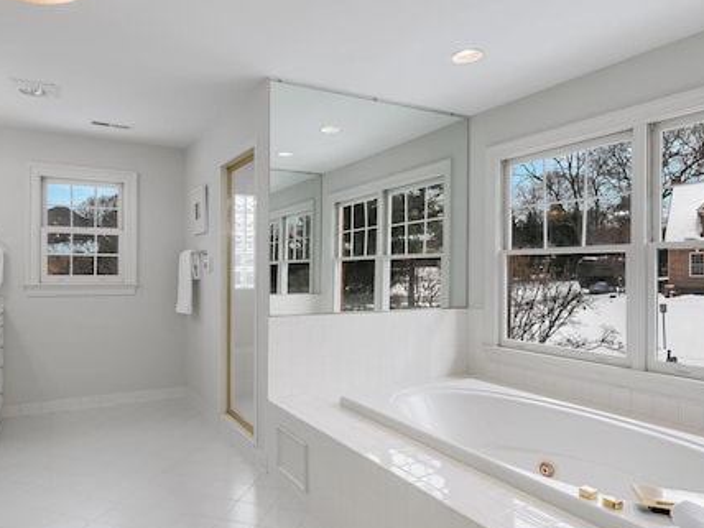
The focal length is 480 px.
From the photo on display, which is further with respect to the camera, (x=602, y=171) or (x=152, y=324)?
(x=152, y=324)

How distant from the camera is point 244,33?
233 cm

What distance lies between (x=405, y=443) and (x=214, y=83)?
235 cm

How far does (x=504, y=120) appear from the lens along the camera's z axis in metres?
3.41

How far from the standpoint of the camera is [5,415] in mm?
3637

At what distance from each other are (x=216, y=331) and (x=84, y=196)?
5.86 feet

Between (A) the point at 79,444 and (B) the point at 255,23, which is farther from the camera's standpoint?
(A) the point at 79,444

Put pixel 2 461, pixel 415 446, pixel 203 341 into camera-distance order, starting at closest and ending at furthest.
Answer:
pixel 415 446, pixel 2 461, pixel 203 341

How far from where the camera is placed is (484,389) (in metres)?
3.08

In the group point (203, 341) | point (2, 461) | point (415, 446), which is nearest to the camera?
point (415, 446)

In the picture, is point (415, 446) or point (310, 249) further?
point (310, 249)

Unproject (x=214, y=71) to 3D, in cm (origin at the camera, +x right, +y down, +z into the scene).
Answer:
(-81, -113, 276)

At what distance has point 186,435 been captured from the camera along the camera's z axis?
3440mm

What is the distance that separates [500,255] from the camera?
3459 mm

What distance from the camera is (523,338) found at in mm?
3371

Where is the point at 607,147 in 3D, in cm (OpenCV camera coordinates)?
(145, -67, 292)

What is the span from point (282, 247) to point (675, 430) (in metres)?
2.19

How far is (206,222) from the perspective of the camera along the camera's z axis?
380 centimetres

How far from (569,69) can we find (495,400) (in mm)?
1951

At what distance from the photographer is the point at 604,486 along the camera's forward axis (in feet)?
7.97

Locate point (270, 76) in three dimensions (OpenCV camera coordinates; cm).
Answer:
(-50, -112, 283)

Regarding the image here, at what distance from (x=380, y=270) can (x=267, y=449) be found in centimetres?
137

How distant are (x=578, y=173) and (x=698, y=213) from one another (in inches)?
26.8
